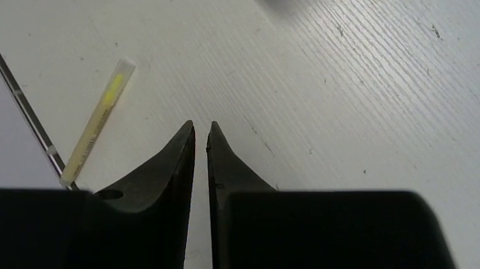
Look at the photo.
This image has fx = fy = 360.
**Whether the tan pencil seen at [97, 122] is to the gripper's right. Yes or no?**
No.

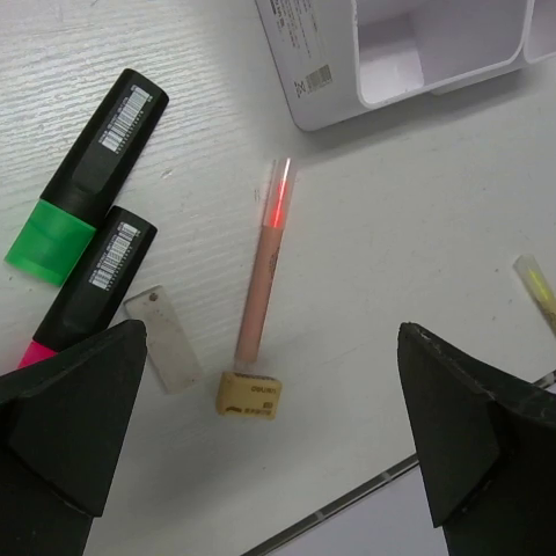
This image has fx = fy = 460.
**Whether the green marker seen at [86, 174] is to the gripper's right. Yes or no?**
No.

